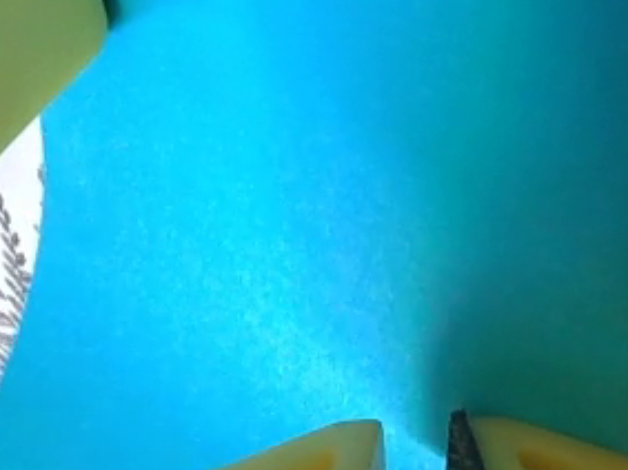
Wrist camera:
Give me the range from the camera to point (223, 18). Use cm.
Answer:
9.3 centimetres, roughly.
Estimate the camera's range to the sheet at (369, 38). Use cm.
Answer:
7.9 centimetres or so.
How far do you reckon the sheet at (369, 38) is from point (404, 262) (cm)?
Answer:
Estimated: 2.4 centimetres.
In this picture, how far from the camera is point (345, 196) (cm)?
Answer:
That's 9.1 centimetres.
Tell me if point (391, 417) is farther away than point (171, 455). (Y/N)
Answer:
N
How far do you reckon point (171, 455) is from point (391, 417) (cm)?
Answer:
5.9 centimetres or so.
